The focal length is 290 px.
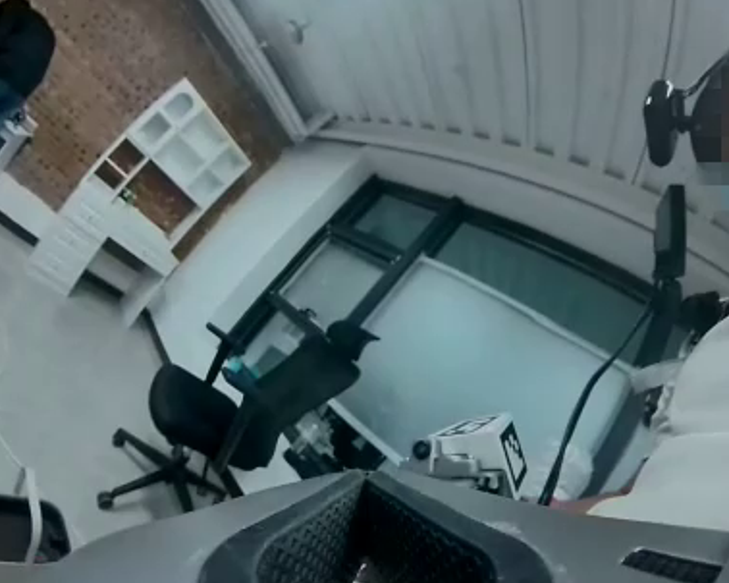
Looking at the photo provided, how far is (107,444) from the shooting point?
3.249ft

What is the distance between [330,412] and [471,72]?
2529 millimetres

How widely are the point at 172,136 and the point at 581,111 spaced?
9.980 feet

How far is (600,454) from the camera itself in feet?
3.795

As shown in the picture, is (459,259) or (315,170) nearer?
(459,259)

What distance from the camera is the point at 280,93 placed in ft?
8.341

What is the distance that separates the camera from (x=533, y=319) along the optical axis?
1.706 metres

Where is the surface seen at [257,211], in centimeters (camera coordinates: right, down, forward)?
(-106.1, -81.9, 281.1)

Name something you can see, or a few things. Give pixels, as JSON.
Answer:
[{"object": "container", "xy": [20, 527]}]

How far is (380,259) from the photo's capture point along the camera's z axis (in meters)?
2.304

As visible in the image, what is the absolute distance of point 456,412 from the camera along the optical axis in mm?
1606

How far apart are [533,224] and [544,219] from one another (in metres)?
0.119

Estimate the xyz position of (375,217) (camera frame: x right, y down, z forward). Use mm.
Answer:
(104, -726, 2832)

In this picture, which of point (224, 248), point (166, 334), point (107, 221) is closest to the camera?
point (107, 221)

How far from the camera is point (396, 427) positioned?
65.94 inches

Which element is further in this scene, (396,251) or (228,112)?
(228,112)

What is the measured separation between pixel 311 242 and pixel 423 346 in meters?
1.412

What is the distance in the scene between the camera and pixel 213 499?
1.221m
